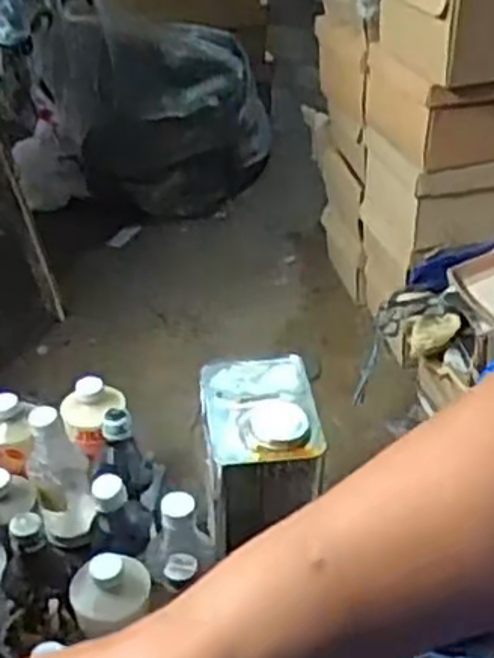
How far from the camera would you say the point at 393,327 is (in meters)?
1.102

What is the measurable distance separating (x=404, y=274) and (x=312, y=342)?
0.757 ft

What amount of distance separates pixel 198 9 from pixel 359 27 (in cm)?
77.4

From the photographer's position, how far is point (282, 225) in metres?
1.595

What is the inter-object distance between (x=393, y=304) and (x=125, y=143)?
632 millimetres

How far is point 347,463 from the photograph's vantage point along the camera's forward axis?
1089 mm

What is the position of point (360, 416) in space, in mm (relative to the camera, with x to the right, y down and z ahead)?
(148, 114, 1120)

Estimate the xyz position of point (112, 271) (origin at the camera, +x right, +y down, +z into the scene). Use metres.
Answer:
(-0.222, -0.092, 1.443)

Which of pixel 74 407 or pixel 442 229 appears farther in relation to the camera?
pixel 442 229

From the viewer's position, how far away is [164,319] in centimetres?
137.4

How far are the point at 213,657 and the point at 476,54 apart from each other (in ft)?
2.788

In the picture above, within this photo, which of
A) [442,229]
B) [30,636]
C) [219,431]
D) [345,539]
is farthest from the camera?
[442,229]

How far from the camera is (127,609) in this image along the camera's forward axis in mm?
754

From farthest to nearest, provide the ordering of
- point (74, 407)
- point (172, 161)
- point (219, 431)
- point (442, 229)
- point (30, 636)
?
point (172, 161) > point (442, 229) > point (74, 407) > point (219, 431) > point (30, 636)

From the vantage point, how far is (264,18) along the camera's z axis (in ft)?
6.392

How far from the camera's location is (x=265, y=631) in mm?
281

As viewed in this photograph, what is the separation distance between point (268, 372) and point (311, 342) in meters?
0.464

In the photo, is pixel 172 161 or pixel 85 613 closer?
pixel 85 613

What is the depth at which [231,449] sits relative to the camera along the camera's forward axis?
2.593 ft

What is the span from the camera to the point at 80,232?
4.927 feet

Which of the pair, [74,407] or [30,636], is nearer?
[30,636]

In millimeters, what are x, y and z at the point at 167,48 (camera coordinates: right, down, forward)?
(-144, -508, 1640)

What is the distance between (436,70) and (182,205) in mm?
682
